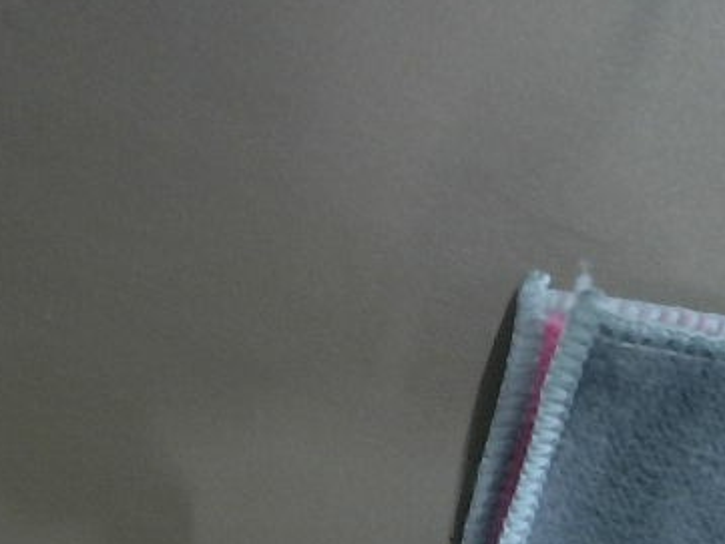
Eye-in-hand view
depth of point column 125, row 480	18.9 centimeters
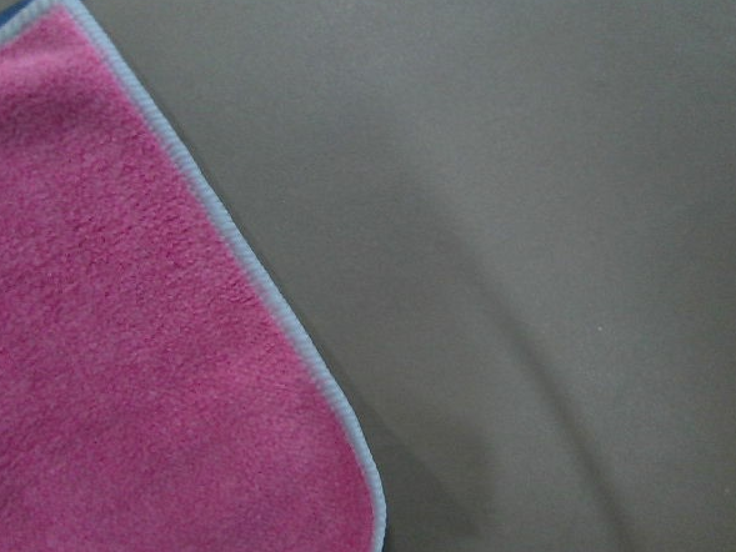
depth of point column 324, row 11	19.5 centimeters
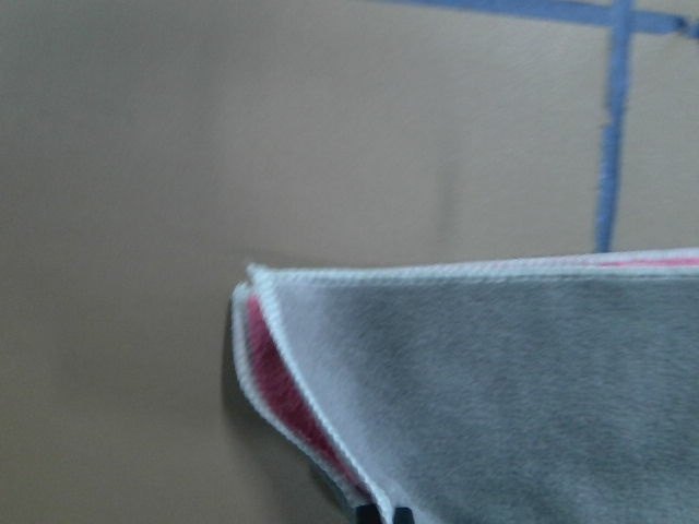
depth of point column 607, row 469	19.6 centimeters
